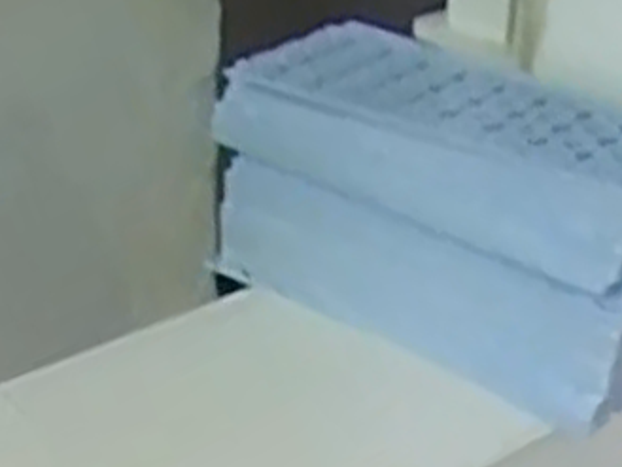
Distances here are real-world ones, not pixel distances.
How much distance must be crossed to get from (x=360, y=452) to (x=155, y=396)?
0.307 feet

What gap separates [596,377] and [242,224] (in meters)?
0.171

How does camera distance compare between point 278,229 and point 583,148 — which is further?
point 278,229

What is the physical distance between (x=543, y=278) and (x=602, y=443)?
0.230ft

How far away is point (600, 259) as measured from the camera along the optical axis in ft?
1.623

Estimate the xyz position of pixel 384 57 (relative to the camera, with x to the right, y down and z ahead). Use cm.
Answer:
(3.1, -7.4, 59.1)

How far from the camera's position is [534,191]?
0.518 metres

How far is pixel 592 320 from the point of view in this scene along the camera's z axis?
50.4cm

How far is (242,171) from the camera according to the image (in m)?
0.592

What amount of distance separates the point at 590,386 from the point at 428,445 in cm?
9.5

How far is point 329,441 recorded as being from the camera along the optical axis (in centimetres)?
57.8

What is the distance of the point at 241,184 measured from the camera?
1.937ft

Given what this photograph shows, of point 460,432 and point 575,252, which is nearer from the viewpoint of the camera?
point 575,252

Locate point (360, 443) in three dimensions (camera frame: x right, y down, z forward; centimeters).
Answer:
(2.0, 8.7, 58.0)

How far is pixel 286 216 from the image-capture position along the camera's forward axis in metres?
0.590

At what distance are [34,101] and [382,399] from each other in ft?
1.334

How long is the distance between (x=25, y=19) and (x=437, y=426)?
37.2 cm

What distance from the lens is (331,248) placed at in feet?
1.927

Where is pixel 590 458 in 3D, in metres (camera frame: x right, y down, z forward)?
(0.106, 0.085, 0.536)

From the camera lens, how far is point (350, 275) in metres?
0.591

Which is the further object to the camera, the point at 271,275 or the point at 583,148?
the point at 271,275
